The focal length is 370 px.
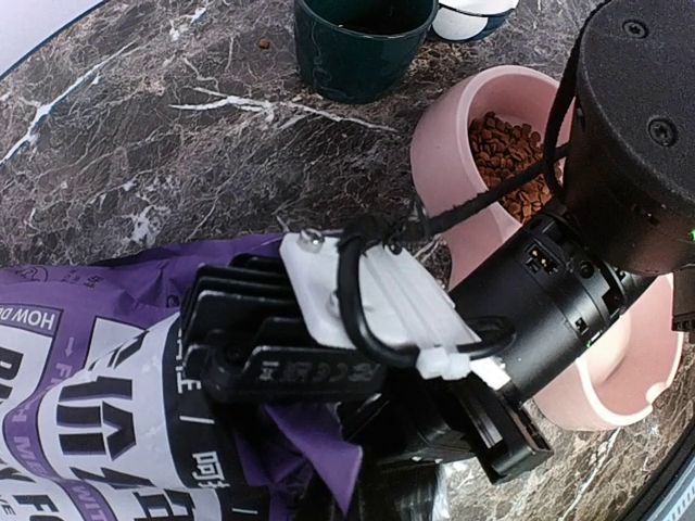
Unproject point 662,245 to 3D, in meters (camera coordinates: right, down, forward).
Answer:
(0.072, -0.004, 0.061)

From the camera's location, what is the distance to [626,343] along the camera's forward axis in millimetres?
256

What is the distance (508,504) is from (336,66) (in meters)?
0.344

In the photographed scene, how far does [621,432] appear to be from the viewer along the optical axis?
24.9 centimetres

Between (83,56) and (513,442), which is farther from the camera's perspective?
(83,56)

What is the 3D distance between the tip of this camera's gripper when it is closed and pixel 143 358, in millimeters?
65

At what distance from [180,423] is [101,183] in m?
0.222

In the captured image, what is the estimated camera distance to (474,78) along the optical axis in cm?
21.9

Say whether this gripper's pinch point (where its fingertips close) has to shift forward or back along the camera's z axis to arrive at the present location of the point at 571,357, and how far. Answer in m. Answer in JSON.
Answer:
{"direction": "forward", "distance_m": 0.023}

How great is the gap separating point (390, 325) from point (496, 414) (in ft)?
0.169

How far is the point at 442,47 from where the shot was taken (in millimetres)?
277

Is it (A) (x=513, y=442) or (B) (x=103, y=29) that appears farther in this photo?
(B) (x=103, y=29)

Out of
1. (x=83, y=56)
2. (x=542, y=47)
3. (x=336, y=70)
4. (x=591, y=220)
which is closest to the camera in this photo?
(x=591, y=220)

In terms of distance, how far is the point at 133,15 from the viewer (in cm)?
25.4

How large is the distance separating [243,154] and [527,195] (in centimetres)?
20.1

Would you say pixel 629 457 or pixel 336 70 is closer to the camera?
pixel 336 70

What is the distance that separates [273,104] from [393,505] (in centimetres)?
25.8

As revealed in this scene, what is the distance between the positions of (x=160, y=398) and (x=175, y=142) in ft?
0.683

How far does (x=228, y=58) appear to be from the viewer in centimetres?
25.6

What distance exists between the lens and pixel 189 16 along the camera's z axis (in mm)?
258

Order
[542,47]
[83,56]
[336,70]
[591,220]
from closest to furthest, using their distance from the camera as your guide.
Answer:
[591,220], [336,70], [83,56], [542,47]

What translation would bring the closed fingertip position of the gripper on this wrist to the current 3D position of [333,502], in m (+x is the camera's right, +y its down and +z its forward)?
(-0.003, -0.004, -0.026)

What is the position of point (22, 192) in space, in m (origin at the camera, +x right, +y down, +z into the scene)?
(-0.259, -0.057, 0.225)

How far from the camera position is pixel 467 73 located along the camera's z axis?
0.276m

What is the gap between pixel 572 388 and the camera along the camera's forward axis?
206 millimetres

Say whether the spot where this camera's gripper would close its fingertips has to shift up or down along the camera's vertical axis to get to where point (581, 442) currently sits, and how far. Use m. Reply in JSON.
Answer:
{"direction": "down", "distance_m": 0.099}

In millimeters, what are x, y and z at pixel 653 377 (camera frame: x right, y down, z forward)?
(259, 95, 220)
